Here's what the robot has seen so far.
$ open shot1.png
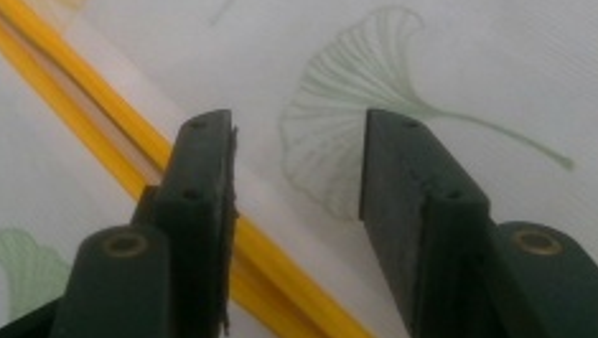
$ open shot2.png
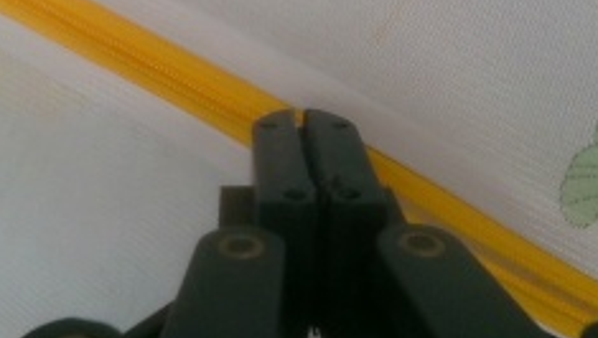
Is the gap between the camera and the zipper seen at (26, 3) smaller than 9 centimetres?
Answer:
no
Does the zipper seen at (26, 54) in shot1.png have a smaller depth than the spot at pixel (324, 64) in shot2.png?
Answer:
no
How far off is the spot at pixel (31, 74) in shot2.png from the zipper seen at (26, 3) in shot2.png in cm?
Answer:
1.8 centimetres
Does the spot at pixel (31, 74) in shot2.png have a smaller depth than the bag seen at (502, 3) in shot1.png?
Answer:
yes
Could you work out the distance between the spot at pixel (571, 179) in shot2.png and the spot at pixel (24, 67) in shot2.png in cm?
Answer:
13.0 centimetres
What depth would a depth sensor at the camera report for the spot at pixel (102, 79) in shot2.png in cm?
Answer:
13.0 centimetres
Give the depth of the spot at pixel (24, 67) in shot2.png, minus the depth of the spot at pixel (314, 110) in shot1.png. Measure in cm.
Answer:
-2.5 centimetres
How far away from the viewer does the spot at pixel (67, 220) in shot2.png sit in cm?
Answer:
13.7 centimetres
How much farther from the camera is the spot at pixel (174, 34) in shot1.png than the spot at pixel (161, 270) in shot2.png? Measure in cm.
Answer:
3.2 centimetres
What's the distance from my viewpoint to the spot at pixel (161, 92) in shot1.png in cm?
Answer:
16.5 centimetres
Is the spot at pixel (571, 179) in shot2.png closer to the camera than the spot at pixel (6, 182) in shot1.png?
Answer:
yes
